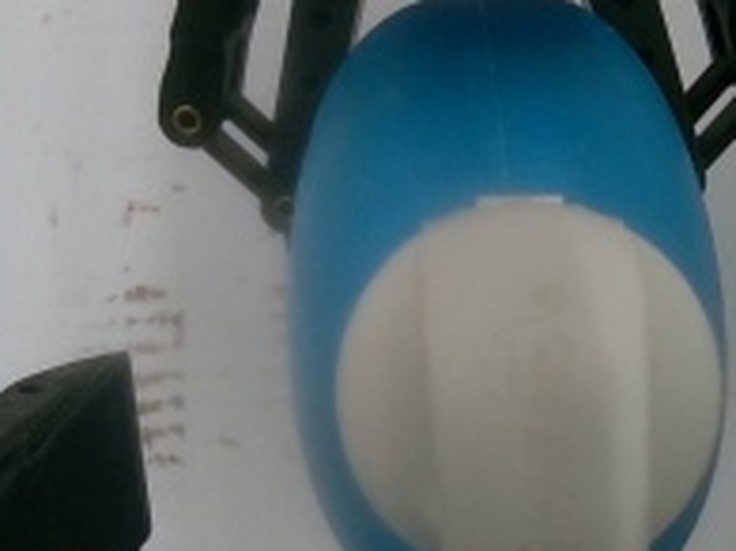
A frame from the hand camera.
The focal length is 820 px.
[INFO] estimated depth of the bottle at (503, 160): 7.8 cm
[INFO] the spot at pixel (722, 126) depth estimate: 14.2 cm
[INFO] camera-to-spot at pixel (186, 300) distance: 33.0 cm
[INFO] farthest of the spot at pixel (118, 250) and the spot at pixel (296, 156): The spot at pixel (118, 250)
[INFO] line length the bottle at (503, 160) to the spot at pixel (296, 156): 7.0 cm
[INFO] nearest to cam (the spot at pixel (537, 356)|the spot at pixel (707, 141)): The spot at pixel (537, 356)
